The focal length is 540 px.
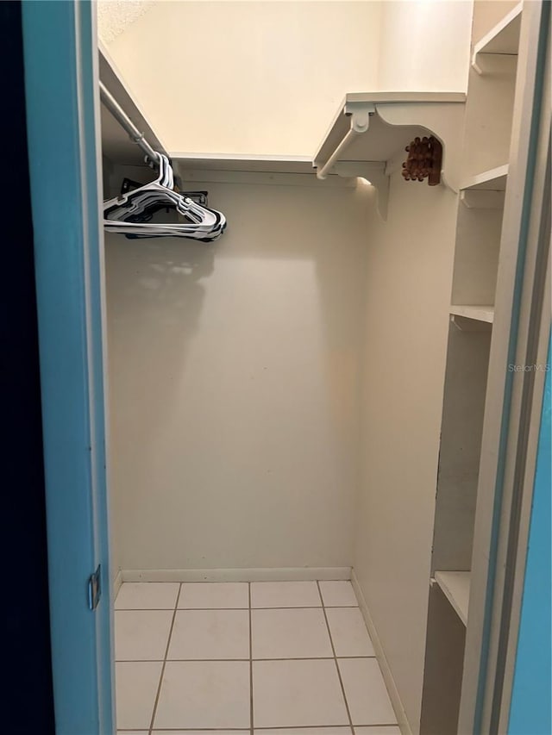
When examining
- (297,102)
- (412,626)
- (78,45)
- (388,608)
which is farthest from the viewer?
(297,102)

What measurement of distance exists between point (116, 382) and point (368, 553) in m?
1.43

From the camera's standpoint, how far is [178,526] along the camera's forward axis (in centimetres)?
274

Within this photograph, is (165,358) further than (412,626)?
Yes

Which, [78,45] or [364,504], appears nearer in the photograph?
[78,45]

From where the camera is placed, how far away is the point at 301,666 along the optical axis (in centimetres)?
217

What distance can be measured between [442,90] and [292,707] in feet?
6.95

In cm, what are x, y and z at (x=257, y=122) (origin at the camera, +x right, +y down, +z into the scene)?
(-9, -112, 248)

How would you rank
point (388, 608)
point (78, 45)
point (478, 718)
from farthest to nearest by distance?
1. point (388, 608)
2. point (478, 718)
3. point (78, 45)

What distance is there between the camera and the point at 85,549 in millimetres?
809

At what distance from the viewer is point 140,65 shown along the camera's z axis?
241cm

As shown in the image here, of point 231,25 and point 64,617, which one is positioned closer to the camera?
point 64,617

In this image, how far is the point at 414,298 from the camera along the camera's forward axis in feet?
6.08

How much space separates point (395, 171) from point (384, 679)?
1.99m

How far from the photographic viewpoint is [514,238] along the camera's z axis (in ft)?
2.81

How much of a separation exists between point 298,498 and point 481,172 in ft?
6.04

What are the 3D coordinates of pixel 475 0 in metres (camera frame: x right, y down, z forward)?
(0.51, -0.94, 1.38)

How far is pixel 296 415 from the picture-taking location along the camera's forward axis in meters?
2.69

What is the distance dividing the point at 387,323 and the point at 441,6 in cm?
108

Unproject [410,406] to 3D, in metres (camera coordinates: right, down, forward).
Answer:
(0.46, 0.13, 1.86)

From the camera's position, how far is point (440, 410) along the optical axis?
5.09 feet

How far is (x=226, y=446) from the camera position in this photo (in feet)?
8.85

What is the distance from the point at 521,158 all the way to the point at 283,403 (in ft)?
6.35
